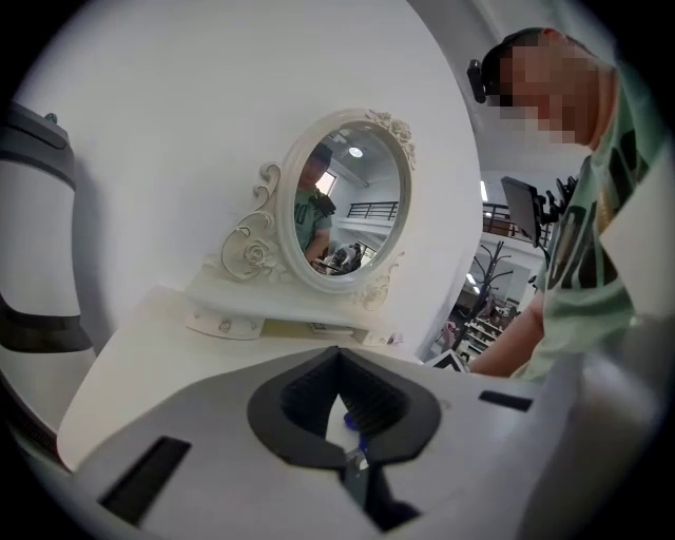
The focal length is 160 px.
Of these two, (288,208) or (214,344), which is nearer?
(214,344)

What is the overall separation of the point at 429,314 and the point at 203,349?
1401 millimetres

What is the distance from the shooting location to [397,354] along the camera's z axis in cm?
62.0

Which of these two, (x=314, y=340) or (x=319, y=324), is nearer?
(x=314, y=340)

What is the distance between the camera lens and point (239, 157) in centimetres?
32.1

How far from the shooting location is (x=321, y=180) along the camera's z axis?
452mm

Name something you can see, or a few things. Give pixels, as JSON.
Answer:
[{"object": "tabletop", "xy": [148, 353]}]

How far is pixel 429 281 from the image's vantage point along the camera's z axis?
37.85 inches

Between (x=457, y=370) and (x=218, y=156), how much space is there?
663 mm

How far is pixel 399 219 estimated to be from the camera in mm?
663

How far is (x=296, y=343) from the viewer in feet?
1.401

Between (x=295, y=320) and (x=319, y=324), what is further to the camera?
(x=319, y=324)

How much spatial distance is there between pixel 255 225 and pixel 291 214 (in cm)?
9.8

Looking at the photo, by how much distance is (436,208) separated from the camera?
2.471 feet

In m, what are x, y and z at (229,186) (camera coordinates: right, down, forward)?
(-0.276, -0.215, 0.334)

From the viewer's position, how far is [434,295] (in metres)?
1.092

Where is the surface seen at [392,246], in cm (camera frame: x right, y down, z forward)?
(23.6, -10.3, 65.5)

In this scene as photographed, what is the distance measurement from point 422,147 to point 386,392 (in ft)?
2.873
